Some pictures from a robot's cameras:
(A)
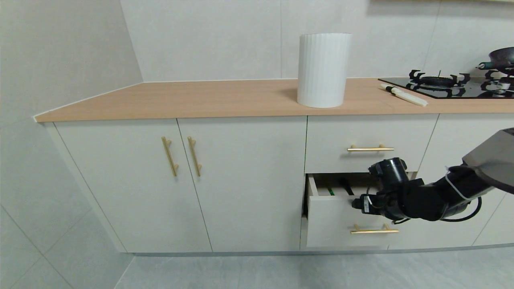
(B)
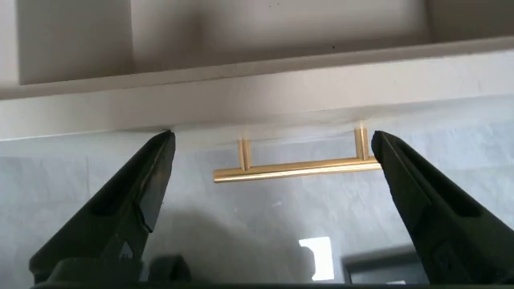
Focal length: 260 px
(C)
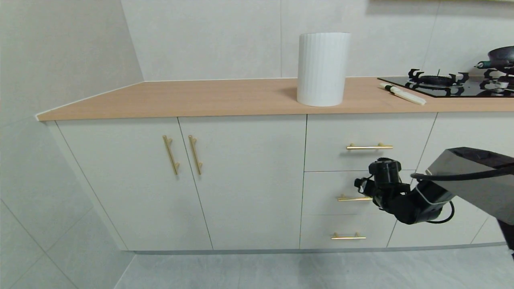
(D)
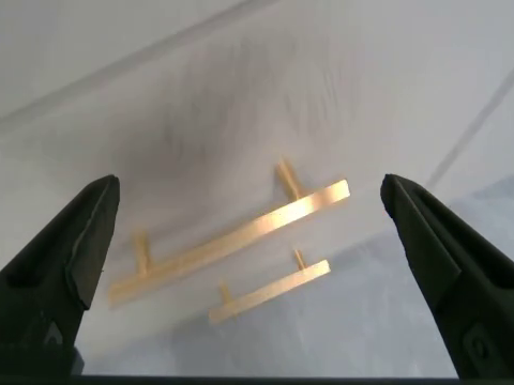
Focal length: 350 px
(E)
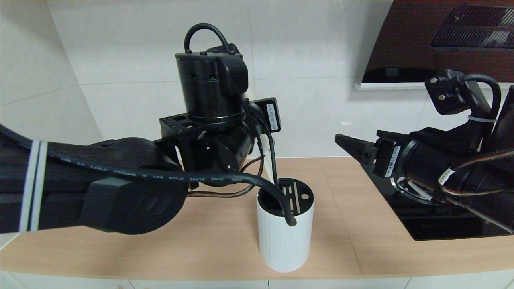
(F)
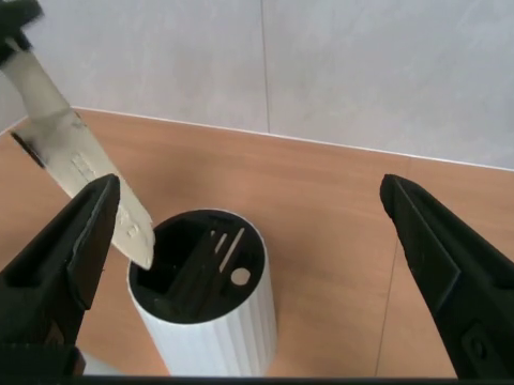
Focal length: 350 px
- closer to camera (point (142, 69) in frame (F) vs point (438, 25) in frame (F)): point (438, 25) in frame (F)
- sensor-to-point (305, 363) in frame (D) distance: 59.1 cm
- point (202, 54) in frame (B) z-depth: 30.3 cm
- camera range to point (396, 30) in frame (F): 59.8 cm
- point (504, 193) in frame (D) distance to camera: 64.3 cm
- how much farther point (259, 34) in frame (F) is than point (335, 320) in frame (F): 16.6 cm
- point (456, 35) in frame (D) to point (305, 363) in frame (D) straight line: 54.8 cm
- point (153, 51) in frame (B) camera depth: 29.6 cm
